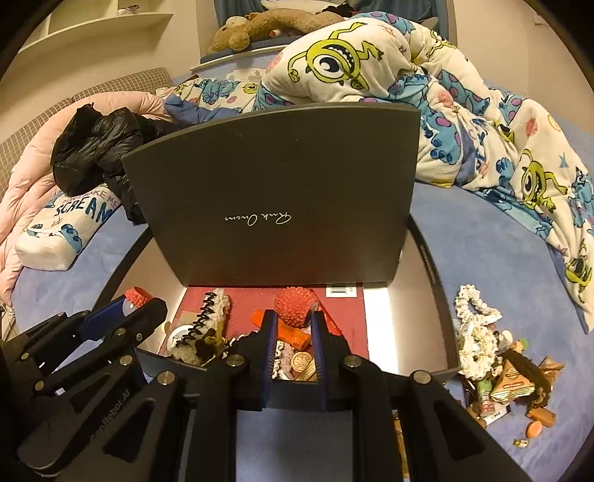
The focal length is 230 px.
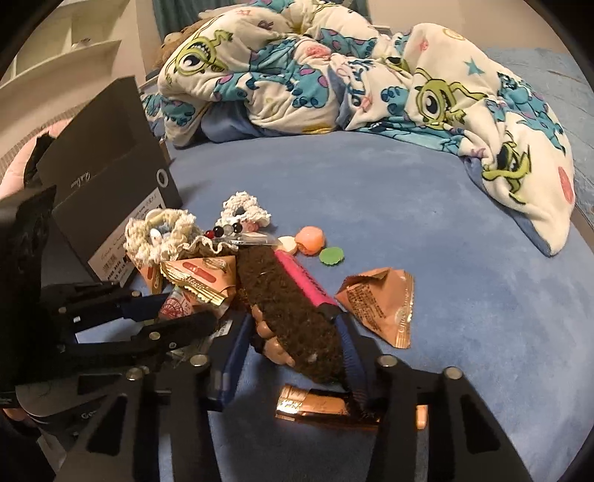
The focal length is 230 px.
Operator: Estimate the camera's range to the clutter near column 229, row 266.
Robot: 152 mm.
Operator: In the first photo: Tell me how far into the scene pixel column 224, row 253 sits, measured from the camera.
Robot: 266 mm.
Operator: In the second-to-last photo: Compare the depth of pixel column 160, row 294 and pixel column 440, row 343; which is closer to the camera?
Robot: Pixel column 440, row 343.
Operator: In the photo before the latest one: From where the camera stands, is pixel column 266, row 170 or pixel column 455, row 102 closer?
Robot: Pixel column 266, row 170.
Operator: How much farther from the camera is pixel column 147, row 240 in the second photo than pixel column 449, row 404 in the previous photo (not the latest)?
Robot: 121 mm.
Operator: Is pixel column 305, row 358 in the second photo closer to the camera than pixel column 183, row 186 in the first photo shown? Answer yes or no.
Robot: Yes.
